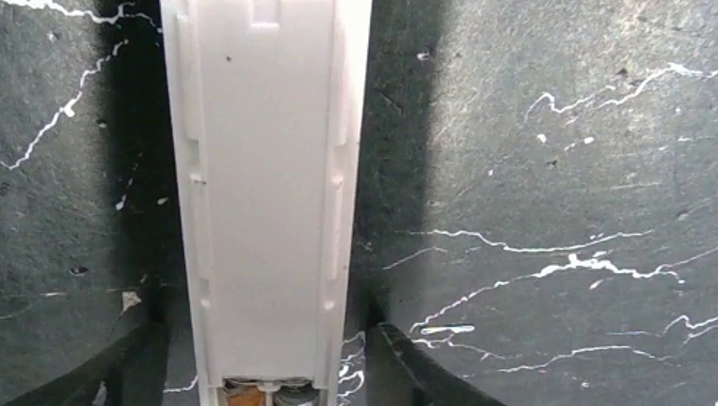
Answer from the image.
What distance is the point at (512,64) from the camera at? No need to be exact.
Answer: 12 cm
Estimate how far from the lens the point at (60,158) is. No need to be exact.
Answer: 12 cm
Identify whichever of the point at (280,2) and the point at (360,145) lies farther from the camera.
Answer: The point at (360,145)
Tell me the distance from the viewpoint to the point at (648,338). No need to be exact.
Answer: 16 cm
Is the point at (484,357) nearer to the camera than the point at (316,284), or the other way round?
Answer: The point at (316,284)
